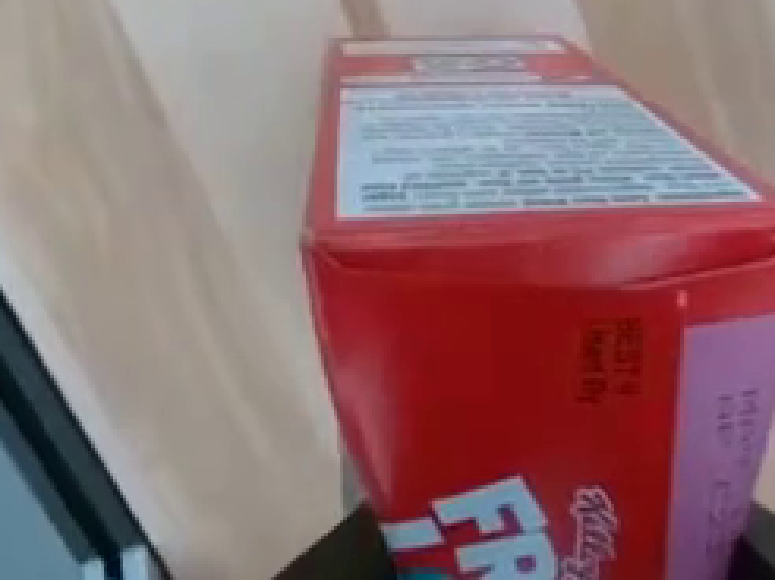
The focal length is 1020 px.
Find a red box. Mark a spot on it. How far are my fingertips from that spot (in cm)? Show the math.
Where the fingertips would meet: pixel (547, 547), depth ≈ 10.9 cm
Red box: pixel (556, 260), depth ≈ 8.1 cm
Ahead = object depth - fingertip depth = 8.1 - 10.9 = -2.8 cm
Right of the fingertips ≈ -0.2 cm
Down from the fingertips ≈ -2.8 cm
Total distance = √(ahead² + right² + down²) = √((-2.8)² + (-0.2)² + (-2.8)²) = 4.0 cm
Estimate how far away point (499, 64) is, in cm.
15.4
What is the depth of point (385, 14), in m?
0.206
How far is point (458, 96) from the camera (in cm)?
13.1
